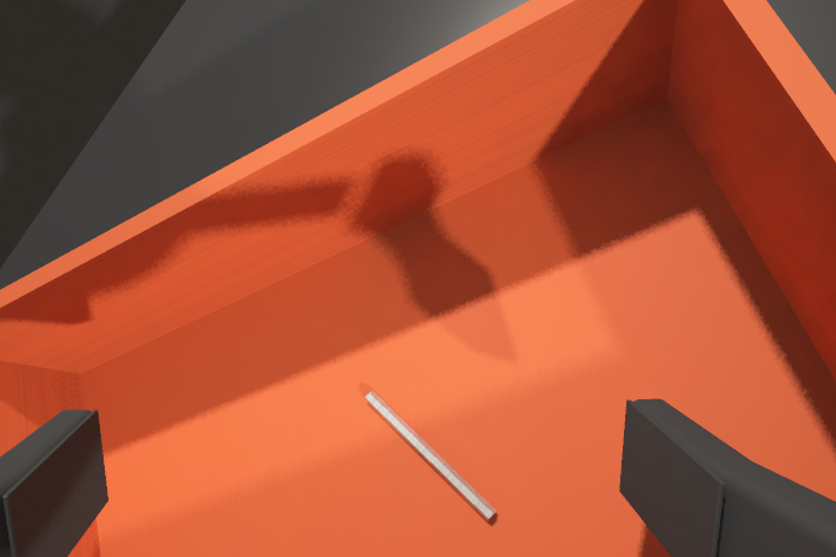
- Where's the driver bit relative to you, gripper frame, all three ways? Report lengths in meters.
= 0.020 right, then 0.023 down, then 0.043 forward
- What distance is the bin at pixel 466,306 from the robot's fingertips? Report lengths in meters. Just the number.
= 0.072
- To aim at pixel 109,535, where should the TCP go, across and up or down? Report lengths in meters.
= 0.089 left, then 0.070 down
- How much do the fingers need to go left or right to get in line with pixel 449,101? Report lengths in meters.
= 0.021 right
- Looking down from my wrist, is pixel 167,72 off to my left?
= Yes.
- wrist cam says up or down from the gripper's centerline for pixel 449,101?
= up
